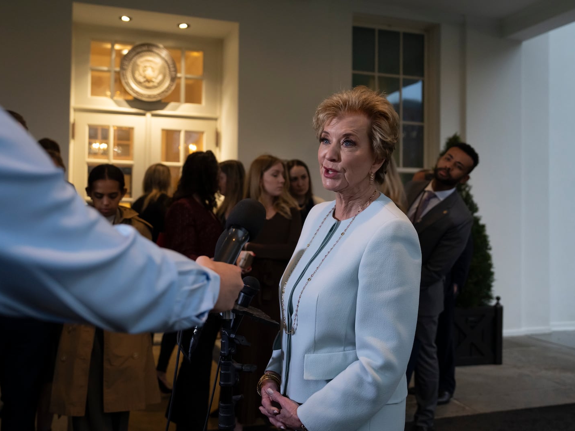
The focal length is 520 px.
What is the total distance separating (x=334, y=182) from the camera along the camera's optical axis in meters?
1.65

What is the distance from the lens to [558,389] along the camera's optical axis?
437 centimetres

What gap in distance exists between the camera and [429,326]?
3.50m

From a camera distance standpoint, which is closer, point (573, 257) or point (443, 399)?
point (443, 399)

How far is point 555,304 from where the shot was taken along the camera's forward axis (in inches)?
276

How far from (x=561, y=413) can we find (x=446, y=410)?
0.82 m

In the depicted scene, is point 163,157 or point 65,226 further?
point 163,157

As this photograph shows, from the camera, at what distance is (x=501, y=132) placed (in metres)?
6.53

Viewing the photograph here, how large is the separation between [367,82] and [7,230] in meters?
6.22

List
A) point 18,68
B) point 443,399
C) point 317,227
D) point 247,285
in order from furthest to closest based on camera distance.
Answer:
point 18,68 → point 443,399 → point 317,227 → point 247,285

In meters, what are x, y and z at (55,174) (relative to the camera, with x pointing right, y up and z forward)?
(-0.30, 0.05, 0.66)

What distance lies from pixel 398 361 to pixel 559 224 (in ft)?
21.4

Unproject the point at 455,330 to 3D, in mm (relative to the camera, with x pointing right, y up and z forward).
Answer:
(1598, -1095, 4954)

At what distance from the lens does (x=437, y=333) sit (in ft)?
13.7

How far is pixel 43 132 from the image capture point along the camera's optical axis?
502 centimetres

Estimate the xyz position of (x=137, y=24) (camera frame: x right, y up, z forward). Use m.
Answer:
(-1.68, 2.14, 5.76)

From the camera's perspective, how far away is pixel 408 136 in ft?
21.9

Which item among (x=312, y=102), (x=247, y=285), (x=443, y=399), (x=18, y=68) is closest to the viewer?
(x=247, y=285)

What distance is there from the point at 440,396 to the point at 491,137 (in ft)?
12.1

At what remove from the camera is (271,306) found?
3344 mm

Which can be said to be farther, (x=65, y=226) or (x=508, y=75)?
(x=508, y=75)

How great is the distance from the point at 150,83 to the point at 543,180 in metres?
5.04

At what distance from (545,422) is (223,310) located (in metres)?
3.44
